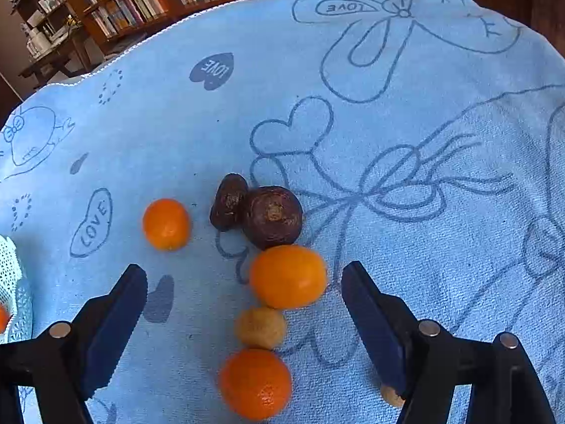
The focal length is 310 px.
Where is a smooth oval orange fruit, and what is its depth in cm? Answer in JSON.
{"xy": [165, 219], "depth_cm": 21.7}
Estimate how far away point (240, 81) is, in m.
0.325
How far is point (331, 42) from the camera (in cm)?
30.6
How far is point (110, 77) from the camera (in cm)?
47.4
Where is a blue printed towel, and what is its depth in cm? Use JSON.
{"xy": [441, 148], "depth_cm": 18.9}
